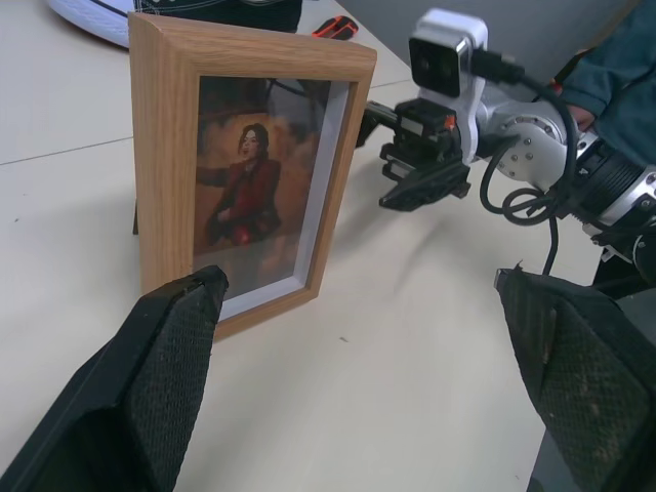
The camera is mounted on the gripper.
The z-distance from the camera to the spot at 647,259 is 302 millimeters.
The spot at 524,149 appears at a camera distance of 306 millimeters.
The actual distance between the spot at 524,149 and the spot at 247,137 is close to 229 millimeters.
The real-world distance between the spot at 128,339 and the spot at 442,223 is approximately 375 millimeters.
The straight-line distance between the spot at 647,259 and the spot at 265,91 is 311 millimeters.
Looking at the spot at 128,339 and the spot at 481,55, what sits nearer the lens is the spot at 128,339.
From the camera's viewpoint, the closer of the spot at 442,223 and the spot at 247,137 is the spot at 247,137.
Relative to the camera, the spot at 265,91 sits at a depth of 164 millimeters.
